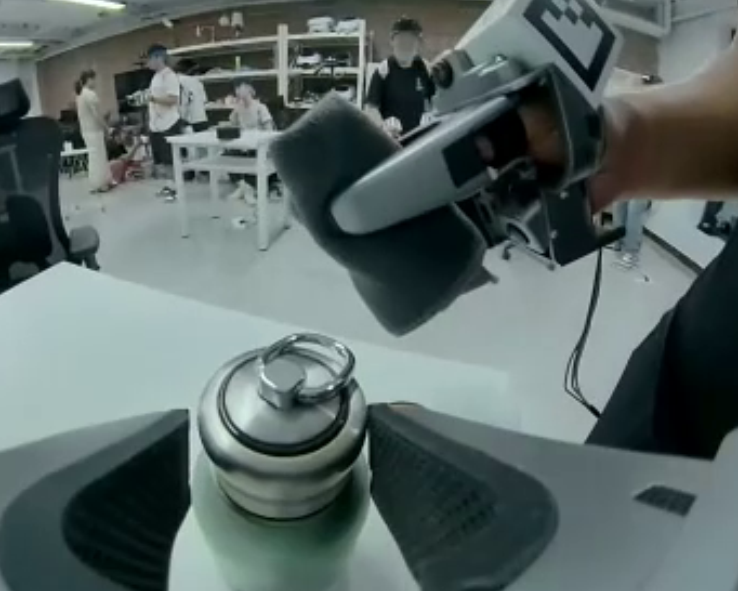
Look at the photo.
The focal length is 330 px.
| which nearer the drink container seen at (278, 455) vs the spot at (66, 360) | The drink container seen at (278, 455) |
| point-to-point distance the drink container seen at (278, 455)–the spot at (492, 399) | 256 millimeters |
| distance the spot at (388, 444) to the spot at (323, 343) | 34 millimeters |
